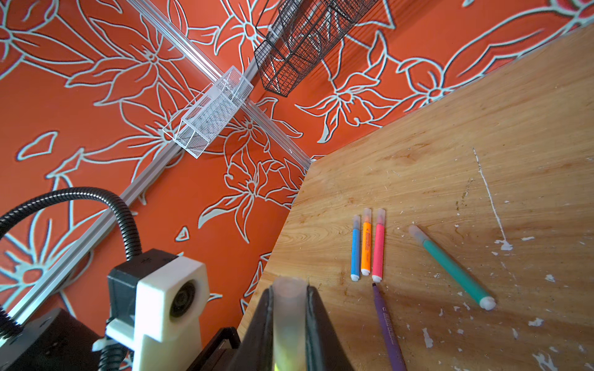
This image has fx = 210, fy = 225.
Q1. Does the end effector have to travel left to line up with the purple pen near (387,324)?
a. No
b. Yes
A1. a

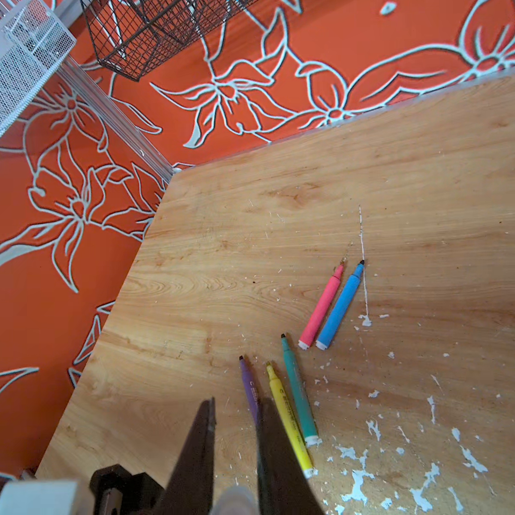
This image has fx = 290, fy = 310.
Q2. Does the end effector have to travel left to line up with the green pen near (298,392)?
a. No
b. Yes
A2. a

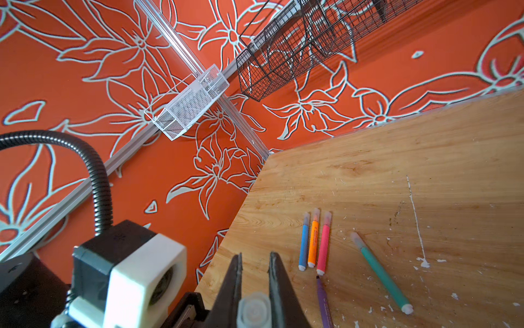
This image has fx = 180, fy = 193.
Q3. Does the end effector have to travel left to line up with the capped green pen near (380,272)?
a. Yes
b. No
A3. b

